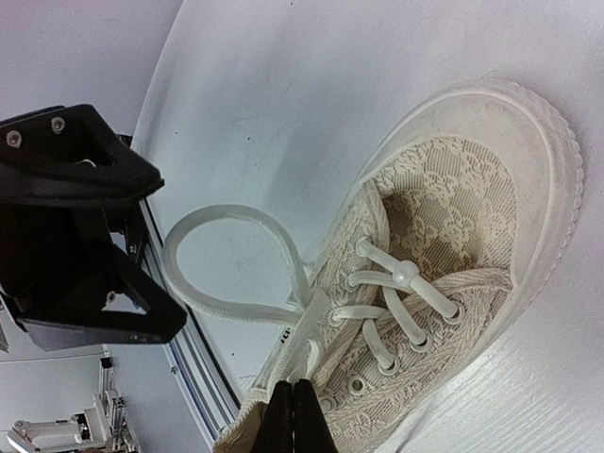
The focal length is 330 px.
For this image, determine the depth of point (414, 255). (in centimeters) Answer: 12.9 centimeters, roughly.
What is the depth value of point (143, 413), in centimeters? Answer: Depth: 50.8 centimeters.
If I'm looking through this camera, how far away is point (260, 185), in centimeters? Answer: Close to 26.4 centimeters.
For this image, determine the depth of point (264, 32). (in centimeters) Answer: I'd estimate 26.9 centimeters.
